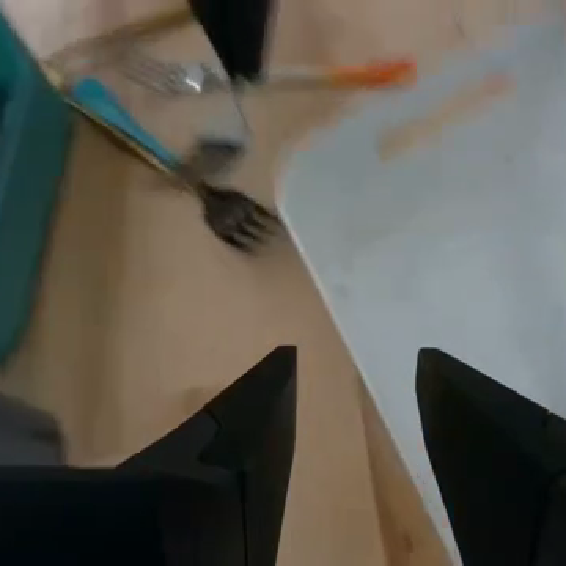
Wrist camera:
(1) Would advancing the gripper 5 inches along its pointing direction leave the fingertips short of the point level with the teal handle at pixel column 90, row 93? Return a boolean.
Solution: True
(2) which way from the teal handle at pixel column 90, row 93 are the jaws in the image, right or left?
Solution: Right.
